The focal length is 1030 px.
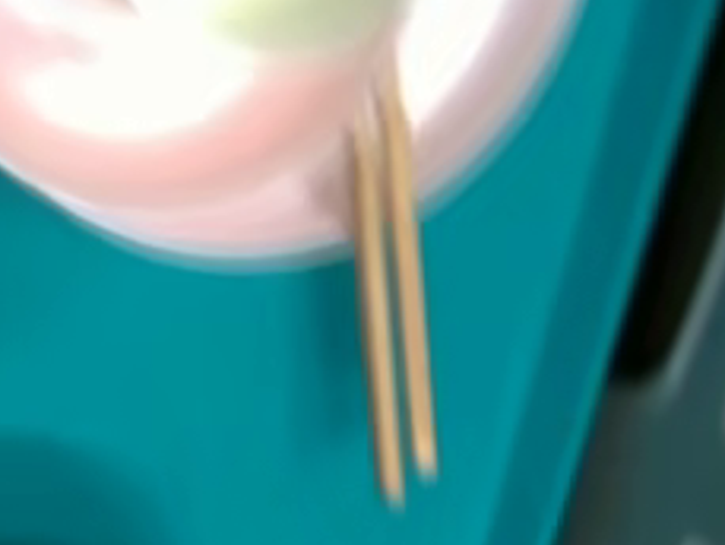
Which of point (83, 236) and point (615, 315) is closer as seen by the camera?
point (83, 236)

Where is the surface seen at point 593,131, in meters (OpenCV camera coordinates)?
(0.068, -0.042, 0.341)

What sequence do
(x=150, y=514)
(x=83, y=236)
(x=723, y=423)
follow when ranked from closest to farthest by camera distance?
(x=83, y=236), (x=150, y=514), (x=723, y=423)

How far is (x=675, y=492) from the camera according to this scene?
0.340 m

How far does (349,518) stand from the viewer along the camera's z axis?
1.098ft

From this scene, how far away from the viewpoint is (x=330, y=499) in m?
0.329

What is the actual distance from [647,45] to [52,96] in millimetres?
197

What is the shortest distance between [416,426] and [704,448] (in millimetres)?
98

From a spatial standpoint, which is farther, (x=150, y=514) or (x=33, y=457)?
(x=150, y=514)

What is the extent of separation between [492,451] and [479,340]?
4.1cm

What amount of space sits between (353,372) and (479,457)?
0.062 metres

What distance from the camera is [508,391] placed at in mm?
353

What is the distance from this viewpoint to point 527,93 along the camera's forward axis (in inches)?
12.83

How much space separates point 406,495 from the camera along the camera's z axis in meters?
0.344

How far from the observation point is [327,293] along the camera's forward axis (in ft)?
1.016

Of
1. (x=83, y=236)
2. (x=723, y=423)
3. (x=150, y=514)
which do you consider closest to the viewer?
(x=83, y=236)

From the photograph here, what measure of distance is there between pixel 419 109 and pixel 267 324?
7.3 centimetres

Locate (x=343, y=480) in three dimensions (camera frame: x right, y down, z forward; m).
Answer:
(-0.006, 0.066, 0.330)

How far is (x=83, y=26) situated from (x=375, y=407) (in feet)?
0.428

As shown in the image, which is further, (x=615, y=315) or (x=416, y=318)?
(x=615, y=315)

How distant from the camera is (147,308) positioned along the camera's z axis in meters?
0.283

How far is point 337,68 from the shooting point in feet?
0.790

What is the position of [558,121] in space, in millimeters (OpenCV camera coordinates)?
(57, -44, 334)
